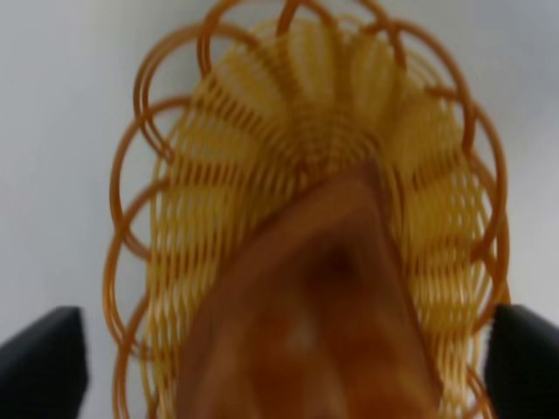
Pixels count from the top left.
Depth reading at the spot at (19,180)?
7.9 inches.
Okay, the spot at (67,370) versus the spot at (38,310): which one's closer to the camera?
The spot at (67,370) sits closer.
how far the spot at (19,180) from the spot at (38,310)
That's roughly 1.9 inches.
